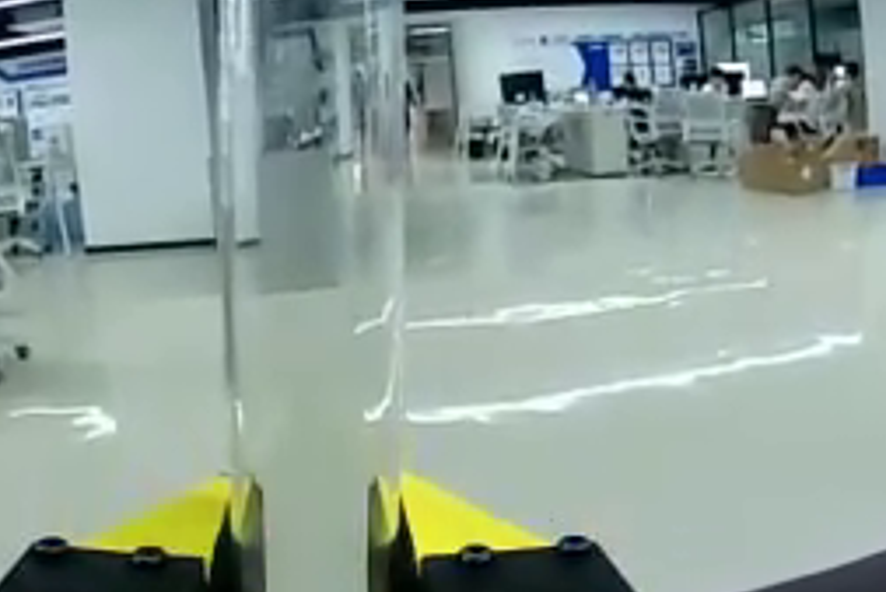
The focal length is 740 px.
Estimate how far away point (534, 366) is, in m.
2.516
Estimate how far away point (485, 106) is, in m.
5.429
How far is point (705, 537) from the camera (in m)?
1.410
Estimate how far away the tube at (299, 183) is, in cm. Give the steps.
Real size ≈ 2.1 cm
Endpoints: (222, 183), (404, 183)
Size in the image = 404 − 222 = 182 px
Depth = focal length × real size ÷ size in the image = 740 × 2.1 ÷ 182 = 8.5 cm
